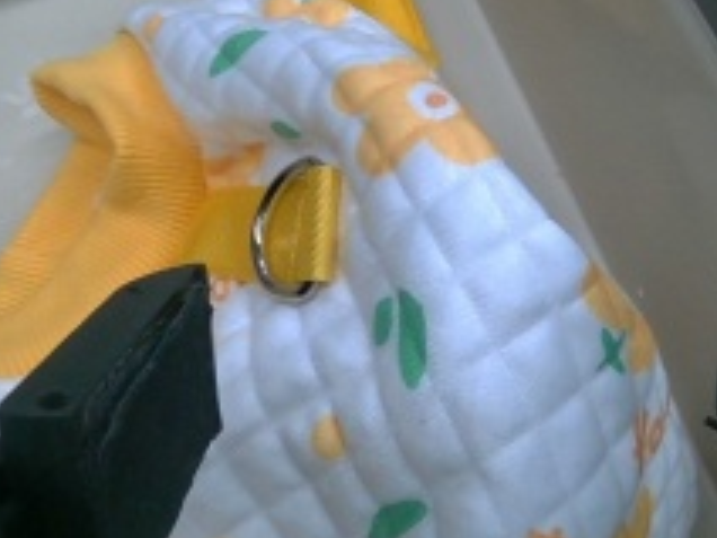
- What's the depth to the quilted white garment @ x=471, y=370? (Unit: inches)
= 4.0
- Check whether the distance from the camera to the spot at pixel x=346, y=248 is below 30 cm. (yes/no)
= Yes
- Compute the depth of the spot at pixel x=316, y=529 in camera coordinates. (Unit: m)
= 0.121
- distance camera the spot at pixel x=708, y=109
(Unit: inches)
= 5.2
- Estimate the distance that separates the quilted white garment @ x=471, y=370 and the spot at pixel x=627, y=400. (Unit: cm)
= 2.7
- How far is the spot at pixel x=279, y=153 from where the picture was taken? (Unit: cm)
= 14.2
